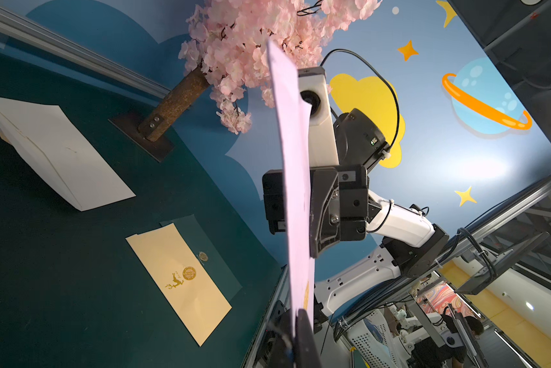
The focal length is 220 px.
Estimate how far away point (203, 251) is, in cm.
51.3
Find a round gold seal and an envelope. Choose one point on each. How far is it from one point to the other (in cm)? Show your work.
Round gold seal: at (189, 272), depth ≈ 44.2 cm
Envelope: at (200, 305), depth ≈ 41.8 cm
Difference across the image ≈ 5.9 cm
Depth difference = 44.2 − 41.8 = 2.4 cm
Straight-line distance = √(difference across the image² + depth difference²) = √(5.9² + 2.4²) = 6.4 cm
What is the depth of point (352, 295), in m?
0.504
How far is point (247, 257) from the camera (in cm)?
64.9
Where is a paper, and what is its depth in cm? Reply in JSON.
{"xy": [36, 127], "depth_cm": 36.2}
